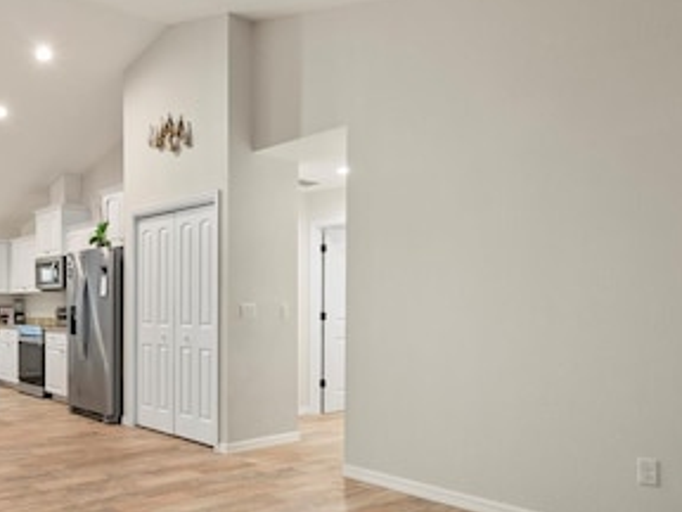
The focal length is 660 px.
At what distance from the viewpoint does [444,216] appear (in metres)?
4.04

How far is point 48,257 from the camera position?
25.5ft

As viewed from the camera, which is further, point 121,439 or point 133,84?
point 133,84

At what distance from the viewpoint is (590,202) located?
3569mm

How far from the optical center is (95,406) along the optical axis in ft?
19.2

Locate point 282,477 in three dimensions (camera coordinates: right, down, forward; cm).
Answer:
(-39, 143, 417)

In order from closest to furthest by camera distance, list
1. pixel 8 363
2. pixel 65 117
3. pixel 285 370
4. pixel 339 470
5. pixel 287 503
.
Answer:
pixel 287 503
pixel 339 470
pixel 285 370
pixel 65 117
pixel 8 363

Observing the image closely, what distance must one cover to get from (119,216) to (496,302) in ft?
14.9

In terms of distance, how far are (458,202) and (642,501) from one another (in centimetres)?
171

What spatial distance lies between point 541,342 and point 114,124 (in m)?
5.40

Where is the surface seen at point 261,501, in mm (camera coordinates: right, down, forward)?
(-461, 1387, 3632)

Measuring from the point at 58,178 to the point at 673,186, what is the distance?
7.06m

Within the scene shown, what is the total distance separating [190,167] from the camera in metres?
5.25

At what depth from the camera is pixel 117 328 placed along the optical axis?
5.77m

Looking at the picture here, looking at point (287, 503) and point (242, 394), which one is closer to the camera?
point (287, 503)

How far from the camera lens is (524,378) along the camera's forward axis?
12.1ft

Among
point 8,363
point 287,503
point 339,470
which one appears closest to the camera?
point 287,503

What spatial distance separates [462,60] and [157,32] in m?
2.94

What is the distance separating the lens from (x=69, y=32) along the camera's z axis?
545 centimetres

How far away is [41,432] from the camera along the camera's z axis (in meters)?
5.20

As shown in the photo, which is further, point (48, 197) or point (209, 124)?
point (48, 197)

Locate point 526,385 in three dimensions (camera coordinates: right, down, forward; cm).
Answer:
(90, 68, 369)

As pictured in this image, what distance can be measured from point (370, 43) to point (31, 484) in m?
3.49
